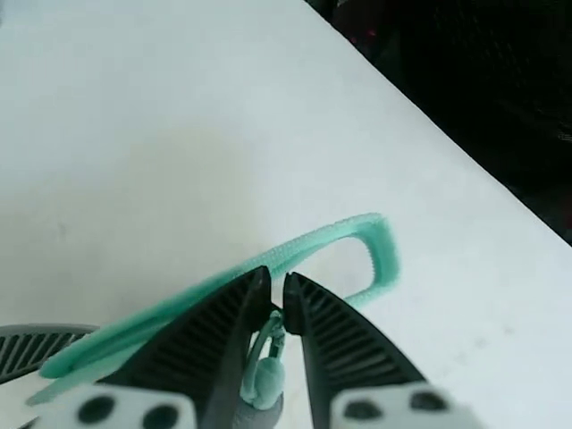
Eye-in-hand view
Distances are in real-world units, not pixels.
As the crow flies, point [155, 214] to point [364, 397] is 301 mm.
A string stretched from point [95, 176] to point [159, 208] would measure 61 mm.
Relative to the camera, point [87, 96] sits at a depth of 374 mm.
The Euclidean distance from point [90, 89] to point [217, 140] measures 124 mm.
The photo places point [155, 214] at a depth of 351 mm.
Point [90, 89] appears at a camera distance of 377 mm.
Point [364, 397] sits 79 mm from the camera.
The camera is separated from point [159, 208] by 354 mm.
